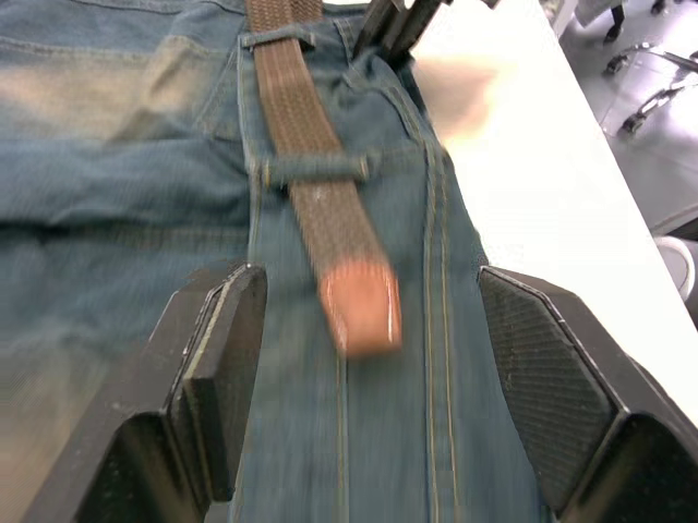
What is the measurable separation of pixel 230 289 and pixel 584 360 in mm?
57

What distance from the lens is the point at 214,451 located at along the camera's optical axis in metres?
0.062

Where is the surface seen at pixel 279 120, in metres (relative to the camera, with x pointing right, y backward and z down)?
(-0.042, -0.265, -0.086)

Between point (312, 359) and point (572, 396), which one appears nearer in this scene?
point (572, 396)

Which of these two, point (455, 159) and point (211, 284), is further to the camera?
point (455, 159)

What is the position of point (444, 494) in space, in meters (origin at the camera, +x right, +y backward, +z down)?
(0.036, -0.160, 0.088)

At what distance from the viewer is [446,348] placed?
0.624 ft

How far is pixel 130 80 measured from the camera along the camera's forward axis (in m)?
0.299

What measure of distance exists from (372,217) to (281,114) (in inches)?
3.76

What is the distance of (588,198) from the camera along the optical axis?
10.09 inches

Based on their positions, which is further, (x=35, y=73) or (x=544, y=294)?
(x=35, y=73)

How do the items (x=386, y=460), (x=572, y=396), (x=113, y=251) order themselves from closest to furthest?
(x=572, y=396)
(x=386, y=460)
(x=113, y=251)

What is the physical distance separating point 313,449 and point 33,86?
1.038 ft

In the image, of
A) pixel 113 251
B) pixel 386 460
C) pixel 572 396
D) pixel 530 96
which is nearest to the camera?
pixel 572 396

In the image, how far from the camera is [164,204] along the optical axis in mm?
238

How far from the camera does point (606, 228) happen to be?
24.5cm

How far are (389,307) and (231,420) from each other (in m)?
0.132

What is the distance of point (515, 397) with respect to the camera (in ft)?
0.270

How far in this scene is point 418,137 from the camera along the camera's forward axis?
10.33 inches

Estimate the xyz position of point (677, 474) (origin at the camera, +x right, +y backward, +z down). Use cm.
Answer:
(4.1, -5.3, 2.7)

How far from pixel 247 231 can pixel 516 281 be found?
17.4cm

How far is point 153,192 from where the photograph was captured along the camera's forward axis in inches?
9.56

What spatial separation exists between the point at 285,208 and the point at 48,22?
11.28 inches
